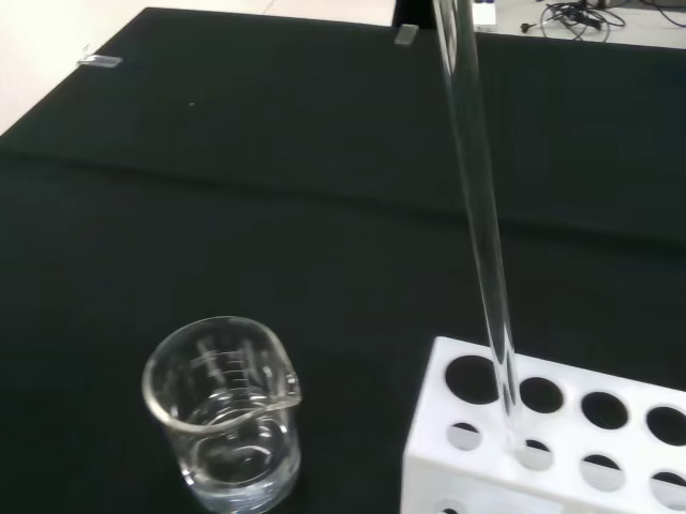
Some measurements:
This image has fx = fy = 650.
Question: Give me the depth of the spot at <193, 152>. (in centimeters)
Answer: 62.0

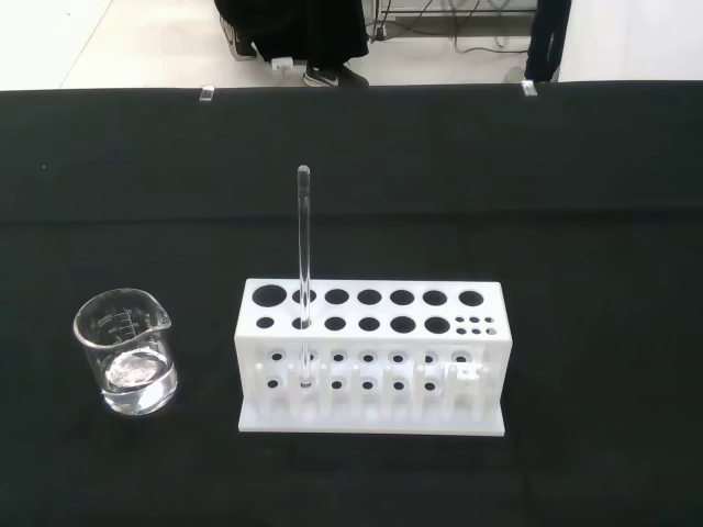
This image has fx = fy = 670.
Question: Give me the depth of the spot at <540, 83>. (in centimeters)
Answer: 107.2

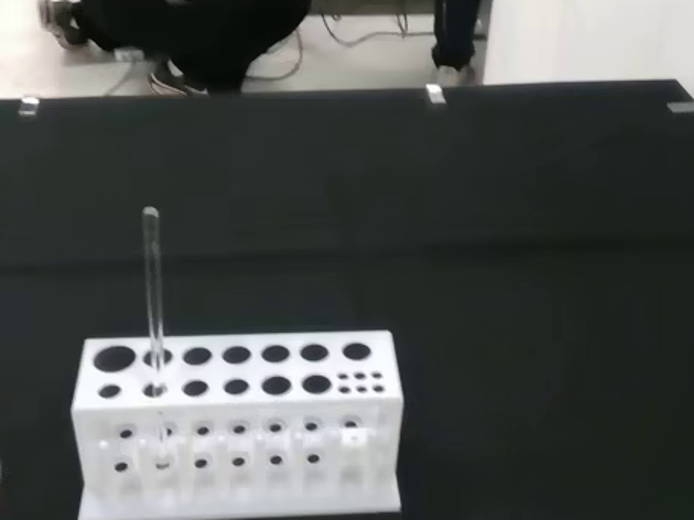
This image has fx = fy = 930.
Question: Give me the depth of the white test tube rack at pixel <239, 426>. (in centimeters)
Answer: 66.4

